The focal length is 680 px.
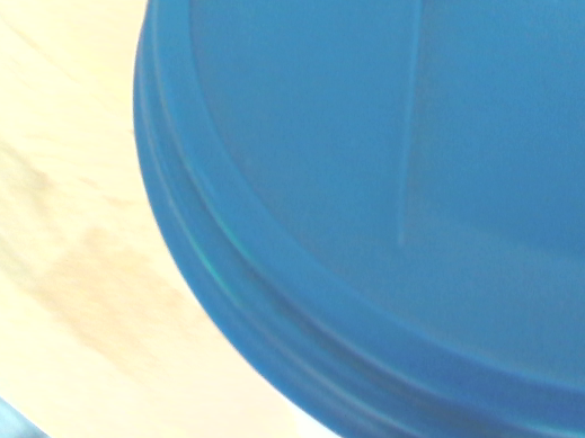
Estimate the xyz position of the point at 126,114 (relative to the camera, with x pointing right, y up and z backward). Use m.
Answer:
(-0.086, 0.055, -0.358)

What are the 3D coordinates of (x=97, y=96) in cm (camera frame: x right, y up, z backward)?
(-10.1, 6.4, -35.8)

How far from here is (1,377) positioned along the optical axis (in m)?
0.370

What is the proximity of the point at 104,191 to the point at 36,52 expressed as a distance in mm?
79

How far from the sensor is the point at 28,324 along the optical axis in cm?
36.8

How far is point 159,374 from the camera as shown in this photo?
14.64 inches

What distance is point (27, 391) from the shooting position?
0.371 meters

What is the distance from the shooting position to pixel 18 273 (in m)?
0.366

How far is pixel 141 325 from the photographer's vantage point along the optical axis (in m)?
0.369

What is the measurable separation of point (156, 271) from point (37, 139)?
92 mm

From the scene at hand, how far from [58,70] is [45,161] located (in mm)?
48

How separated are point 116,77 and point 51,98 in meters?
0.035

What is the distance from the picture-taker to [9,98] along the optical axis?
358mm

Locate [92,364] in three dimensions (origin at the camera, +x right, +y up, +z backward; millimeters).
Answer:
(-105, -76, -370)

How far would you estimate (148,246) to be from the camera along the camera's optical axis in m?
0.365

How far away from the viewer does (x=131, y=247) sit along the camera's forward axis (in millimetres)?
365

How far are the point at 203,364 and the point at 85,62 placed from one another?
0.170 m

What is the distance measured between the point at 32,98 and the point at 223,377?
0.177 metres
